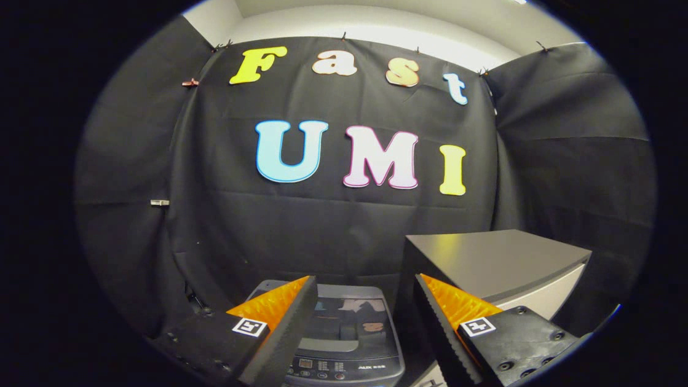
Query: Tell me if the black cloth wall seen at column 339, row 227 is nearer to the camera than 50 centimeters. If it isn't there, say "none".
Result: No
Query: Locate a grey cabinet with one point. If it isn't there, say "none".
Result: column 498, row 264
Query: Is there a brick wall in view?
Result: No
